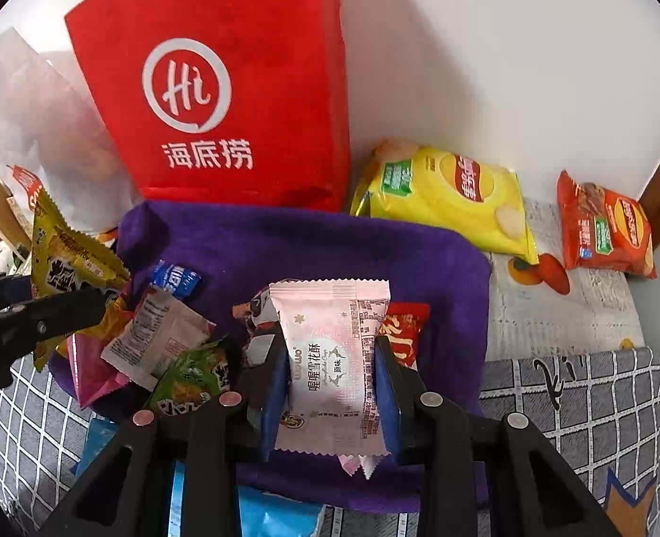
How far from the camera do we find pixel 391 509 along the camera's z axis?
114 mm

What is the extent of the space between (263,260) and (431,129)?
0.221m

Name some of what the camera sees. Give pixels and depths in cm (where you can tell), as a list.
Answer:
- white sachet [154, 335]: 17.8 cm
- pink pastry packet [333, 364]: 10.4 cm
- yellow chip bag [448, 197]: 24.4 cm
- red packet [403, 331]: 19.0 cm
- red chip bag [605, 226]
- blue sachet [175, 278]: 22.7 cm

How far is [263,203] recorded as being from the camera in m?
0.252

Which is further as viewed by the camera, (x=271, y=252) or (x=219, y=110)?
(x=271, y=252)

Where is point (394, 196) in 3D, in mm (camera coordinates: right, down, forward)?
(56, -63, 245)

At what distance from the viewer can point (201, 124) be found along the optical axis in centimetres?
19.6

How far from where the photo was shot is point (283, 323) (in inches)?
4.53

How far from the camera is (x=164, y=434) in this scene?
0.210 feet

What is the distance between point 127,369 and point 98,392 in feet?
0.100

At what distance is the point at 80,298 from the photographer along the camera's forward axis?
0.321 ft

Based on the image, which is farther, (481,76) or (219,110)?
(481,76)

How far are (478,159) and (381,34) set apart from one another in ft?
0.576

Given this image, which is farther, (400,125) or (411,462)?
(400,125)

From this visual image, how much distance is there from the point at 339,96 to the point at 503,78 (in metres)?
0.176

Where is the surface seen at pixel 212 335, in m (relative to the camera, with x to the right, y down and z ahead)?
(-0.093, 0.052, 0.214)

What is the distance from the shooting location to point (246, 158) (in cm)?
21.7

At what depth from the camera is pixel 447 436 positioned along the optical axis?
61 mm
